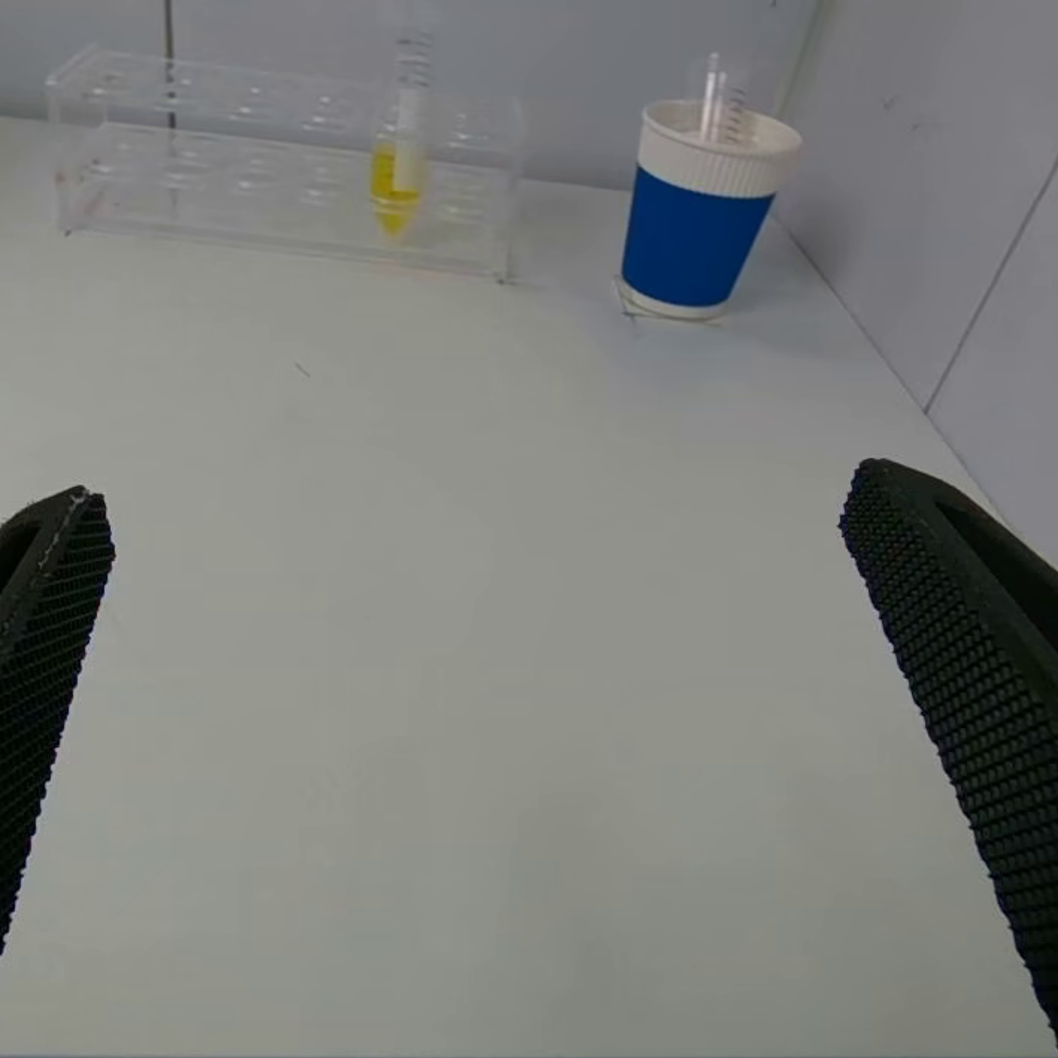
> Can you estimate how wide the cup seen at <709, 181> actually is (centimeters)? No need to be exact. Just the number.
6
